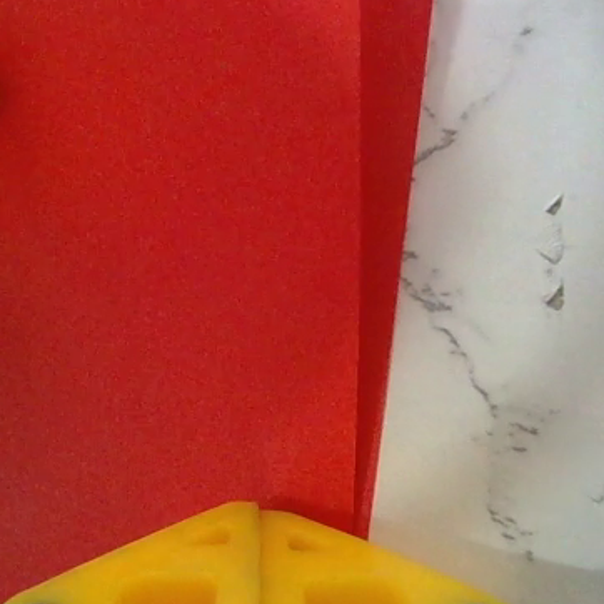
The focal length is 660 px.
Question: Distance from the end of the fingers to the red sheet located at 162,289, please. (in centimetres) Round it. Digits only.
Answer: 4

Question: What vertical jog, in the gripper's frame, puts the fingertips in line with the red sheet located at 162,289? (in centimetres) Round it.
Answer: up: 3

